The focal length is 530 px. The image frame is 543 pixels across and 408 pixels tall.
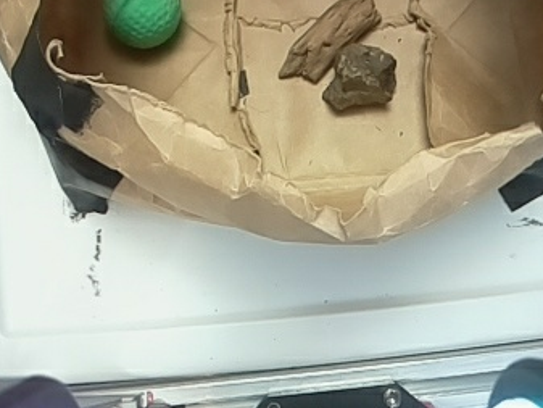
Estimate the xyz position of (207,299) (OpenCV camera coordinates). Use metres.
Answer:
(-0.035, 0.052, 0.289)

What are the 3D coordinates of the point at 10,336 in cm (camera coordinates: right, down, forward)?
(-14.6, 7.4, 29.1)

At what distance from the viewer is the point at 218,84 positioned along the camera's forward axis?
29.9 cm

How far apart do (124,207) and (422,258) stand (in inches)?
6.56

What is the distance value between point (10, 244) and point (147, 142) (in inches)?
5.91

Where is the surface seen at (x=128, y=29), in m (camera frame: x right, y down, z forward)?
(-0.074, -0.090, 0.274)

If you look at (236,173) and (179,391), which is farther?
(179,391)

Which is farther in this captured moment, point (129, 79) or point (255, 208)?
point (129, 79)

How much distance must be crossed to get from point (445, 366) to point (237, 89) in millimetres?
188

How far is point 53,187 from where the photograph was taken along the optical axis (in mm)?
299

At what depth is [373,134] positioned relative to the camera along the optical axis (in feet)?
0.965

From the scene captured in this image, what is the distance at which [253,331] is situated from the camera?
0.938ft

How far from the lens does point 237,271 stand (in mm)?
290

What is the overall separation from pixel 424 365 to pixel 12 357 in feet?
0.746

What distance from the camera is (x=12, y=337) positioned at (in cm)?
29.0

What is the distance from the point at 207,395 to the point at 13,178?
0.164m

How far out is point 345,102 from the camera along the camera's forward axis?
0.289m

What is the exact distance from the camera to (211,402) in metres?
0.283

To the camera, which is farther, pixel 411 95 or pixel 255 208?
pixel 411 95

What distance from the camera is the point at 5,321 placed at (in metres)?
0.292

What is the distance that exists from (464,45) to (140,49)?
18.2 centimetres
